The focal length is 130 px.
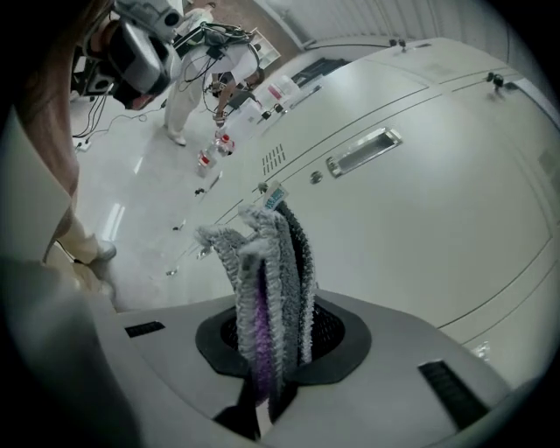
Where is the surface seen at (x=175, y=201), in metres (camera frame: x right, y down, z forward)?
(-0.953, -0.188, 0.955)

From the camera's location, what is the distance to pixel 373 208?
0.132 metres

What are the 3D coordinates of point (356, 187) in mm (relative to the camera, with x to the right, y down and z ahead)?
(89, -44, 150)

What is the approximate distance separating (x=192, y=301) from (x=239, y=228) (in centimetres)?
33.2

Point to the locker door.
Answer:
[420,227]

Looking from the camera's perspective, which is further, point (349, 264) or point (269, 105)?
point (269, 105)

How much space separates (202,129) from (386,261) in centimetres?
218.0

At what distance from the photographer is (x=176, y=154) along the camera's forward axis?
113.0 centimetres

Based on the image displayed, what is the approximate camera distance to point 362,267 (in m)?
0.123

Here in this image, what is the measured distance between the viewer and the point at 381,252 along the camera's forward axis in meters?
0.115

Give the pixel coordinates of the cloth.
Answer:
[267, 290]

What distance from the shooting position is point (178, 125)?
40.66 inches

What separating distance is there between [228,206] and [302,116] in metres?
0.296

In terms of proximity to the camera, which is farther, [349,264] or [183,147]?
[183,147]

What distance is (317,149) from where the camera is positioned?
0.207 metres

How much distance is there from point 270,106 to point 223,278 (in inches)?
67.53

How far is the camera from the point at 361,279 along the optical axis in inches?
4.71

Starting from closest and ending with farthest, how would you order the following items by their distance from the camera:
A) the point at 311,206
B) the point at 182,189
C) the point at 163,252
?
the point at 311,206 < the point at 163,252 < the point at 182,189

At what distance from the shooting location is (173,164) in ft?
3.504
